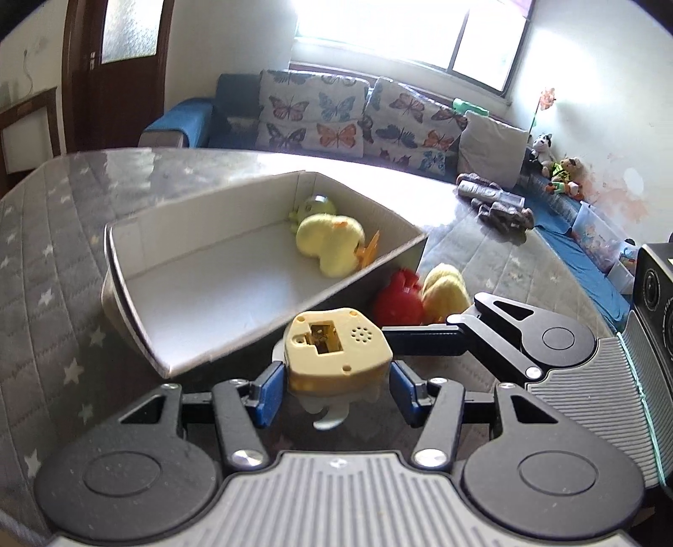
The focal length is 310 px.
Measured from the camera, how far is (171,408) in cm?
8.0

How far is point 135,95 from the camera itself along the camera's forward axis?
1.496 meters

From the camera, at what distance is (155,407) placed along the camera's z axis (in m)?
0.082

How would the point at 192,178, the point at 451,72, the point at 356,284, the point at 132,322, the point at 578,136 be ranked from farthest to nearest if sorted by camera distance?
the point at 451,72, the point at 578,136, the point at 192,178, the point at 356,284, the point at 132,322

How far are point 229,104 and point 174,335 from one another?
1.717 m

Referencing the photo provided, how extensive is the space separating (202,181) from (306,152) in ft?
3.996

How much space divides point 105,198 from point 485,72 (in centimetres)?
323.3

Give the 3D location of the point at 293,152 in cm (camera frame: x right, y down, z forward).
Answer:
(-25.3, -74.2, 153.7)

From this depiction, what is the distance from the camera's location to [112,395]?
7.64 inches

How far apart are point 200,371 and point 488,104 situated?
10.596 feet

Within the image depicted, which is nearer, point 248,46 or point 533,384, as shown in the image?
point 533,384

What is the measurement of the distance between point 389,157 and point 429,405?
184.5cm

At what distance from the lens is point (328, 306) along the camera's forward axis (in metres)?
0.235

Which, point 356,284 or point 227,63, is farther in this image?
point 227,63

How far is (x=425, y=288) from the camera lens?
323 mm

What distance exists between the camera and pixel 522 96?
2133mm

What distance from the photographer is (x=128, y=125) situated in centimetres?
162.3

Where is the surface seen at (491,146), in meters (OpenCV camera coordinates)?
(1.018, -0.986, 1.780)

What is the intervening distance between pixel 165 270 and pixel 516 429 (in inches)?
13.40

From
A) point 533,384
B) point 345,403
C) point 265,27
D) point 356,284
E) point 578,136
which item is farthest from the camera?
point 578,136

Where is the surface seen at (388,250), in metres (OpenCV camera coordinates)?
(0.057, -0.049, 0.366)

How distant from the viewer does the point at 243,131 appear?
156.0 centimetres
